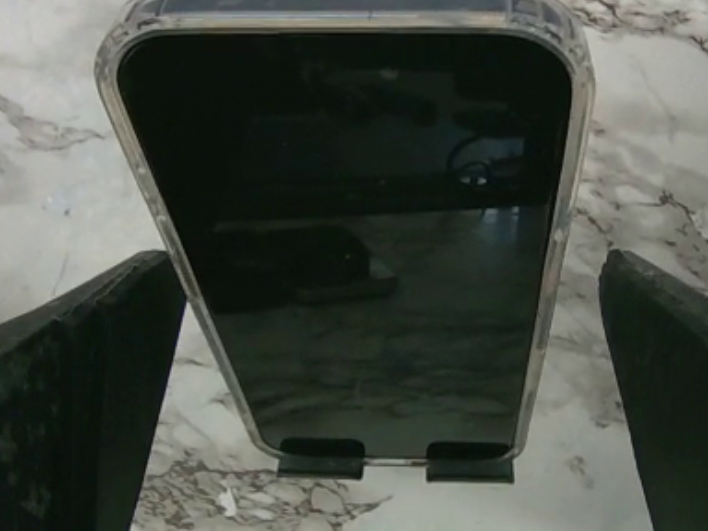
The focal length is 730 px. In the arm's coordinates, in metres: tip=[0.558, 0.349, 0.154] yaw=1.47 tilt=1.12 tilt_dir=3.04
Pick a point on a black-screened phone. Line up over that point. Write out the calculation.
Black-screened phone: pixel (354, 216)
Where the gripper would land: (386, 269)
Error right in the picture ~ -0.005 m
Error up in the picture ~ 0.007 m
Picture right, in the arm's axes = (cos(yaw), sin(yaw)) = (cos(1.47), sin(1.47)) = (0.101, 0.995)
Picture up, in the arm's axes = (-sin(yaw), cos(yaw)) = (-0.995, 0.101)
Move = error right * picture right + error up * picture up = -0.005 * (0.101, 0.995) + 0.007 * (-0.995, 0.101) = (-0.007, -0.004) m
Target = tip + move = (0.558, 0.349) + (-0.007, -0.004) = (0.551, 0.345) m
Length of the move = sqrt((-0.007)**2 + (-0.004)**2) = 0.008 m
Lined up before the move (within 0.02 m)? 0.008 < 0.02, so yes
